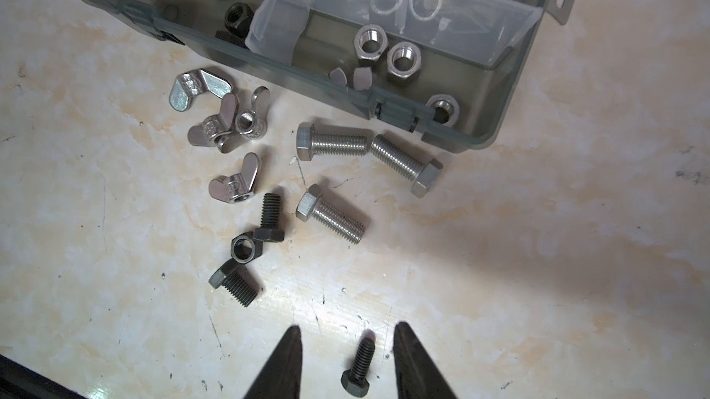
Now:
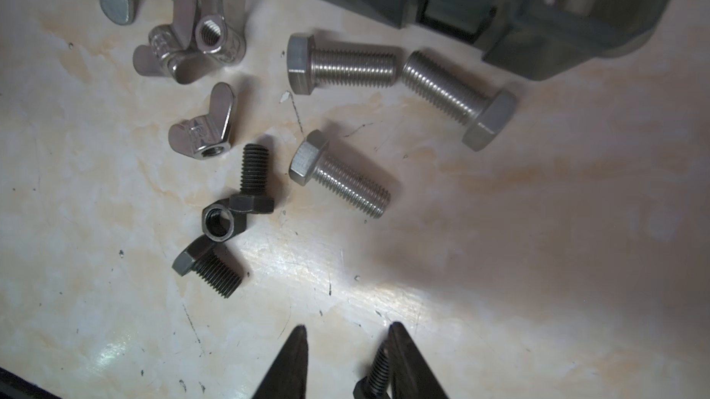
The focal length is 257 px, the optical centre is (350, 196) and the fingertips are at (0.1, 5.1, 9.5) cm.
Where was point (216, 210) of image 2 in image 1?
[241, 239]
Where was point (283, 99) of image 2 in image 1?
[292, 162]
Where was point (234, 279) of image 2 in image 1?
[252, 293]
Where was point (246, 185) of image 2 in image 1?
[264, 222]
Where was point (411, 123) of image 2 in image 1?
[379, 178]
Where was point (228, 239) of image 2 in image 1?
[249, 262]
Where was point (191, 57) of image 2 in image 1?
[233, 137]
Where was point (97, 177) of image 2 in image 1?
[150, 216]
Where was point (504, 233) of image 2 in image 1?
[445, 254]
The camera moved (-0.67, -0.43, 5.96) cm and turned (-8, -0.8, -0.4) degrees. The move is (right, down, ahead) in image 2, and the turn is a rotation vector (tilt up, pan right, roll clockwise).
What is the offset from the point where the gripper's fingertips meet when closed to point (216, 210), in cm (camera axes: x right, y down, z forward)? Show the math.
In image 1: (241, 239)
Lens distortion: small
With the camera's turn undone = (241, 239) rotated by (8, 0.8, 0.4) degrees = (246, 202)
Disparity in x = 246 - 216 = 30 px
Pixels from centre = 246 - 350 = -104 px
Depth = (focal length × move right - pixels from centre × move ahead) / disparity = (257 × (-0.67) - (-104) × 5.96) / 30 = (-172.19 - (-619.84)) / 30 = 447.65 / 30 = 14.9 cm
Right of the camera = (x - centre x) × depth / focal length = (216 - 350) × 14.9 / 257 = -7.8 cm
Down from the camera = (y - centre y) × depth / focal length = (210 - 196) × 14.9 / 257 = 0.8 cm
From the fingertips = (right, down, depth) - fingertips = (-7.8, 0.8, 14.9) - (0.1, 5.1, 9.5) = (-7.9, -4.3, 5.4) cm
Would the fingertips close on that exact spot? no
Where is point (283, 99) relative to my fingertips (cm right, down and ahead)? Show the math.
In image 1: (292, 162)
Lens distortion: small, but non-square pixels can throw off triangulation
Depth ≈ 14.3 cm
Right of the camera ≈ -3.7 cm
Down from the camera ≈ -5.0 cm
From the fingertips = (right, down, depth) - fingertips = (-3.7, -5.0, 14.3) - (0.1, 5.1, 9.5) = (-3.8, -10.1, 4.8) cm
Would the fingertips close on that exact spot? no
